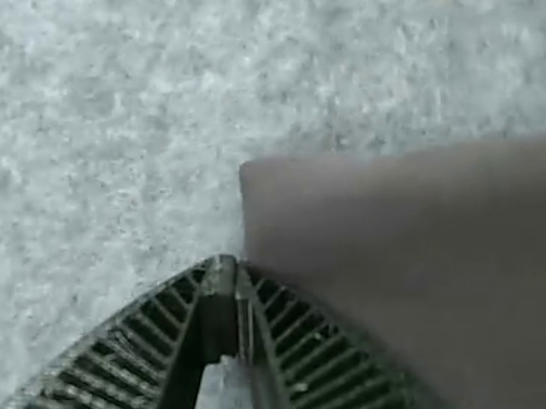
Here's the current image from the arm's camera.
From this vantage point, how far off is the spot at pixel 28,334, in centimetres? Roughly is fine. Close to 13 centimetres.
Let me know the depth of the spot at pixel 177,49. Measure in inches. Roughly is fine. 5 inches or so.
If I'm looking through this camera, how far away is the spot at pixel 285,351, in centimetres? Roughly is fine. I'd estimate 10 centimetres.
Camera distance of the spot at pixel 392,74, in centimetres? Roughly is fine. About 12 centimetres from the camera.
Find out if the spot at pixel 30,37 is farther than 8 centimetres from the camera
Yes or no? yes
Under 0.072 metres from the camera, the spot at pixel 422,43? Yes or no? no
